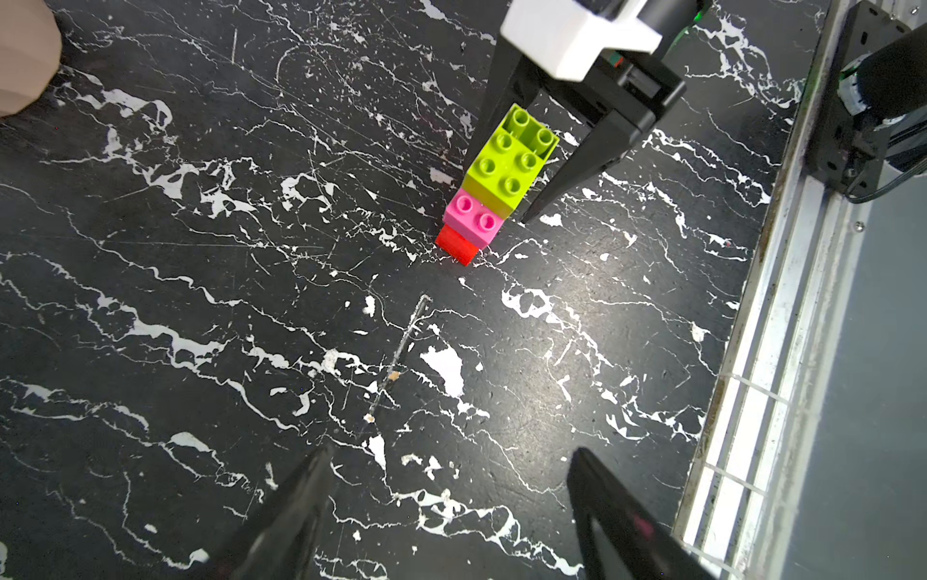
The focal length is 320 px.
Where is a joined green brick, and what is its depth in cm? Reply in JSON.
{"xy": [503, 172], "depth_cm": 17.0}
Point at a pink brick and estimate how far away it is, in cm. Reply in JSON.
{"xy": [468, 216], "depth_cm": 18.9}
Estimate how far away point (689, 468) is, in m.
0.27
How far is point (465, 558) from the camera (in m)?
0.24
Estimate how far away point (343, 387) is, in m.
0.24
